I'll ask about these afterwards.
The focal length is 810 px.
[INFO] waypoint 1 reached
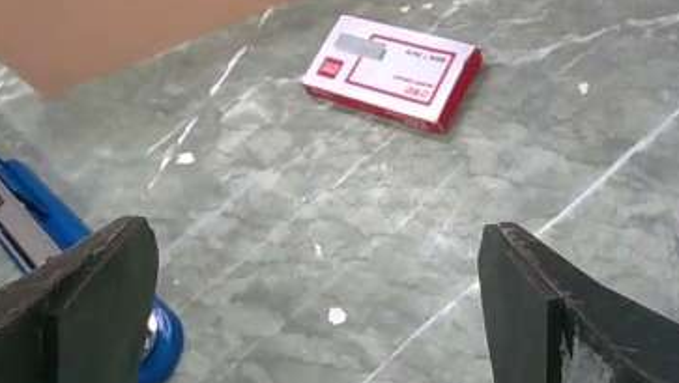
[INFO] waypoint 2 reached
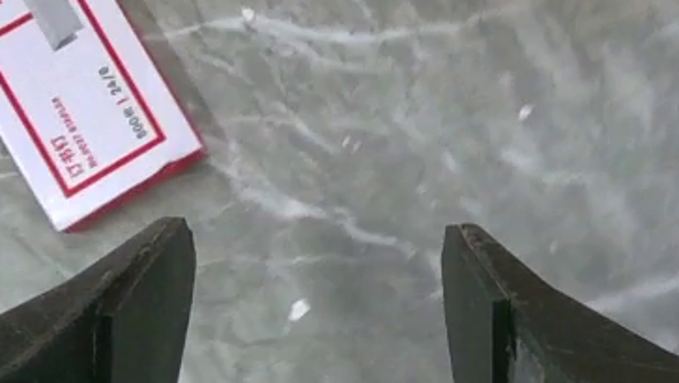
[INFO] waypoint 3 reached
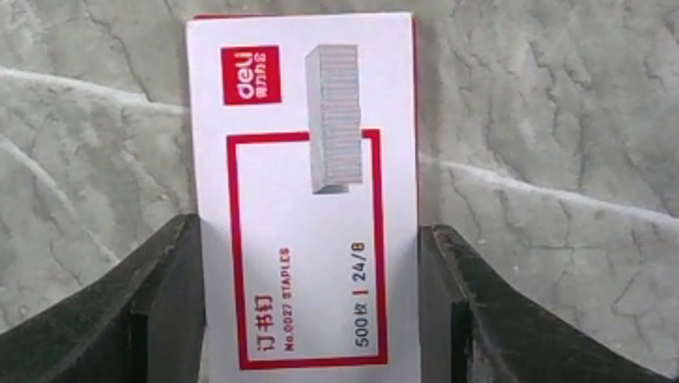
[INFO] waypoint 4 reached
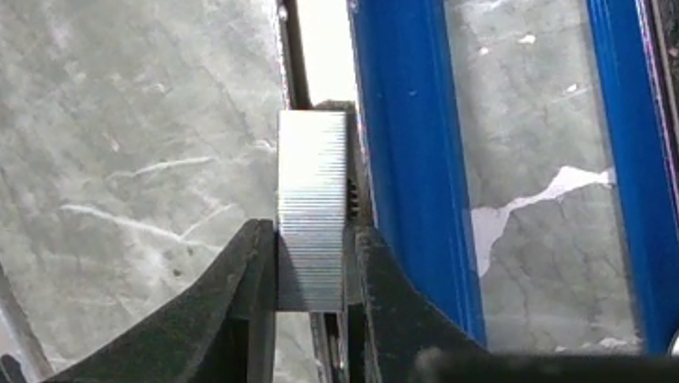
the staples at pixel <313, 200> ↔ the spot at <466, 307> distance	4.8 cm
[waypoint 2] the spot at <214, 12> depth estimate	20.1 cm
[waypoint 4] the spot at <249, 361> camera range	9.6 cm
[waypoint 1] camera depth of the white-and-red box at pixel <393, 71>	34.1 cm
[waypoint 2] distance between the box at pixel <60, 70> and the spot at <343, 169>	7.1 cm
